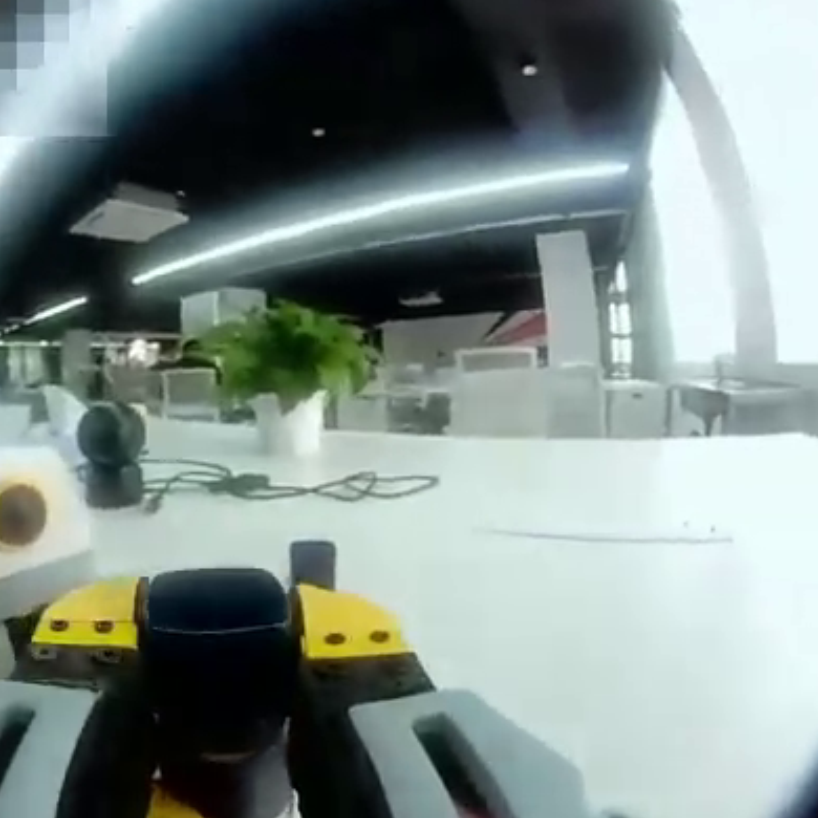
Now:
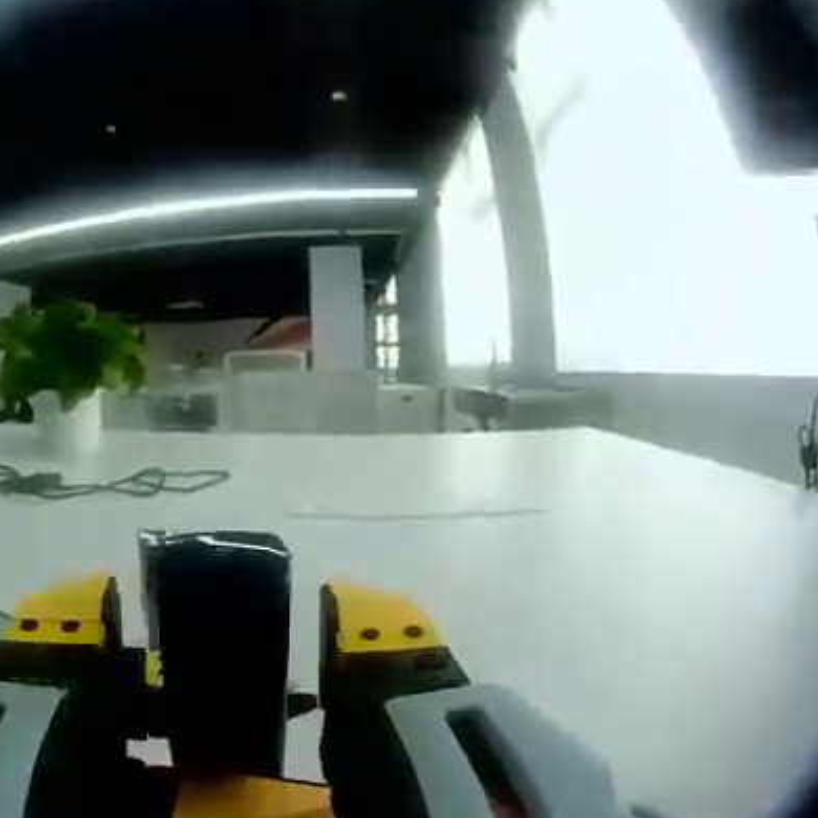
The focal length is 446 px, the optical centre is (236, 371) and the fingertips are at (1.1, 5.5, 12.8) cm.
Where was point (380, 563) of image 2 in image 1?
[553, 590]
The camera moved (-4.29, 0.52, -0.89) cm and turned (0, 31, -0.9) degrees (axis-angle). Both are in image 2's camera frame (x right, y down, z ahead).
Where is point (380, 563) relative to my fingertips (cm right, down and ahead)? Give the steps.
Same point in image 1: (553, 590)
Lens distortion: too large to triangulate
Depth by eye ≈ 32.9 cm
Right of the camera ≈ 11.9 cm
Down from the camera ≈ 15.8 cm
Offset = (right, down, depth) - fingertips = (11.9, 15.8, 32.9) - (1.1, 5.5, 12.8) = (10.8, 10.3, 20.1) cm
If I closed now, would that point be between the fingertips? no
